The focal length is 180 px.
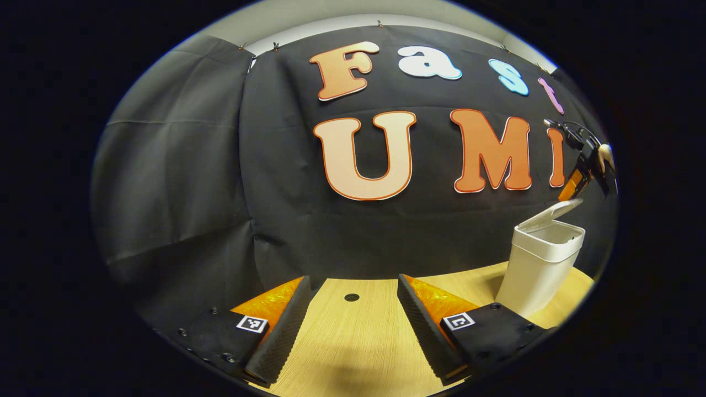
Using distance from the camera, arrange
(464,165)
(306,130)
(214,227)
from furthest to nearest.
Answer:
(306,130)
(464,165)
(214,227)

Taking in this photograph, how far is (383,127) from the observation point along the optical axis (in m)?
0.501

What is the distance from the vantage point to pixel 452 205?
0.511m

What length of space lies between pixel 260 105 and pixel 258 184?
0.337 metres

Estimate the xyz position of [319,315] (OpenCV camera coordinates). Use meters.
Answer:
(-0.120, 0.461, 0.499)

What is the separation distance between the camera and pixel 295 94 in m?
0.547

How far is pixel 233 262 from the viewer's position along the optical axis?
0.415 m

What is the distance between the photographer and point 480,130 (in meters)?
0.416

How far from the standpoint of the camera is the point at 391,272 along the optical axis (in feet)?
2.097

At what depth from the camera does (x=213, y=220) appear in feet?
1.219

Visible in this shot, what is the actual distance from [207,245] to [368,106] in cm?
67.6

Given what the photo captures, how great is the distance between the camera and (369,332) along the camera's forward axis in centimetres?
40.0

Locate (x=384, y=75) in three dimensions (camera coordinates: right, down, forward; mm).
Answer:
(108, -493, 453)

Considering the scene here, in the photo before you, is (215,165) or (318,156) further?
(318,156)

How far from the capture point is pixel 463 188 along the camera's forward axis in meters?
0.484

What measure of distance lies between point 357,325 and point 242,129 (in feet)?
2.721

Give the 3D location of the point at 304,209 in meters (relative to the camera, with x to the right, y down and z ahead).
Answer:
(-0.173, 0.032, 0.617)

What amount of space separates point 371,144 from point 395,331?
67.3 cm

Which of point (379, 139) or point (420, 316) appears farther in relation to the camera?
point (379, 139)

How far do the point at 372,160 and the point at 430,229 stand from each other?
0.329 meters

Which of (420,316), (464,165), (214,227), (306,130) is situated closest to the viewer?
(420,316)

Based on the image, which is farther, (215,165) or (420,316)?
(215,165)

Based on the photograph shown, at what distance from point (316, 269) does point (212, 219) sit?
46.9 centimetres
